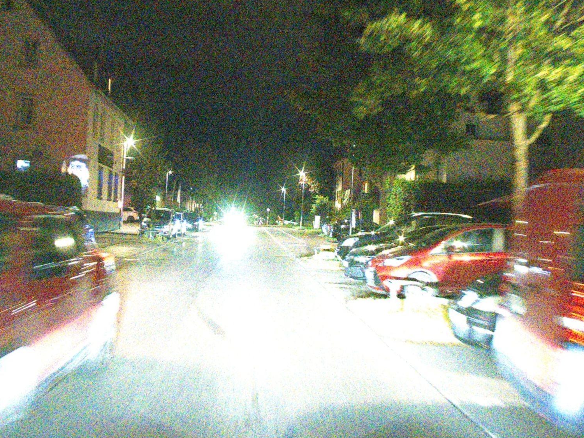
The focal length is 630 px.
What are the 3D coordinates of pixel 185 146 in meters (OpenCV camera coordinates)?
(-10.34, -6.70, 60.45)

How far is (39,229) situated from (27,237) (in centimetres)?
13

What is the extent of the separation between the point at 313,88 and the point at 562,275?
18068 mm

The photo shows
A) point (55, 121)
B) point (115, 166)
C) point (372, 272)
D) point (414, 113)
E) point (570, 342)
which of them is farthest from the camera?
point (115, 166)

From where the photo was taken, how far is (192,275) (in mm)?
15727

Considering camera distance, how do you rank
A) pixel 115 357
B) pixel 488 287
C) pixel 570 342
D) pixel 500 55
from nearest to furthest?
pixel 570 342 < pixel 115 357 < pixel 488 287 < pixel 500 55

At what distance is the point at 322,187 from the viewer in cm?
7463

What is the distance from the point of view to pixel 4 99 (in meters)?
32.7

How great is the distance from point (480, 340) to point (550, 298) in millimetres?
2574

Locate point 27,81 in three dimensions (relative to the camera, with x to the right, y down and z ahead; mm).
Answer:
(-14008, -6919, 32779)

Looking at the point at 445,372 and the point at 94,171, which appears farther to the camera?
the point at 94,171

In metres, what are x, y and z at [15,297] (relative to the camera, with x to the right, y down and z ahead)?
(-1.70, 0.46, 3.81)

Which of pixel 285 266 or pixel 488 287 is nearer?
pixel 488 287

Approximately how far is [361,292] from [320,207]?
194 feet

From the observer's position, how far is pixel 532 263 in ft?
14.9

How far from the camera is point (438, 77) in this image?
10046mm

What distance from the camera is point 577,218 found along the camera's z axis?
13.6 ft

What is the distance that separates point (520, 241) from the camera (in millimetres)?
5232

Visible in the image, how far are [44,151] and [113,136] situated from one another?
277 inches

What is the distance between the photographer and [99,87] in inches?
1415

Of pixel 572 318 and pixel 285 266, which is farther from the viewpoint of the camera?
pixel 285 266

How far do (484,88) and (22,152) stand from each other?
2821cm

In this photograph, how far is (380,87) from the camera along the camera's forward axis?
36.8 feet
